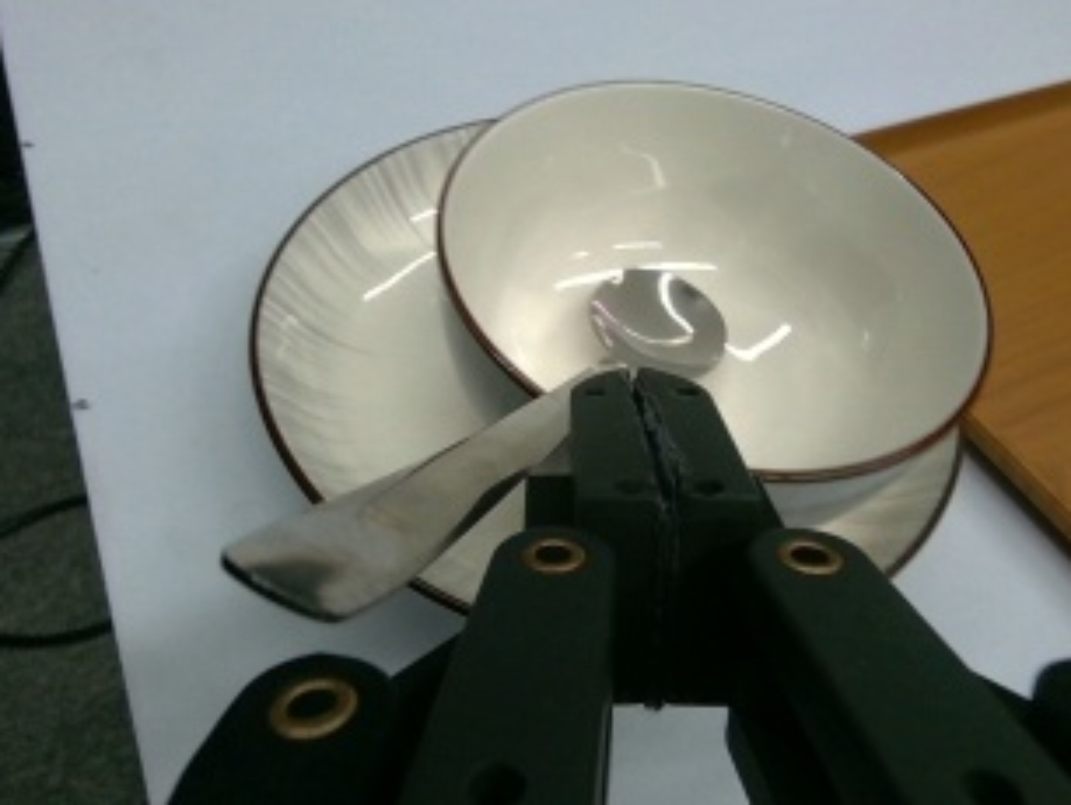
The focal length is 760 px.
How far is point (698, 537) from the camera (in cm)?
7.9
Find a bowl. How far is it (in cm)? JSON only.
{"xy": [673, 176], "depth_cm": 19.5}
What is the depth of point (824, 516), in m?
0.151
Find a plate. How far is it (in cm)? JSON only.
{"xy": [379, 383], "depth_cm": 20.1}
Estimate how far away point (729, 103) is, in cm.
18.8
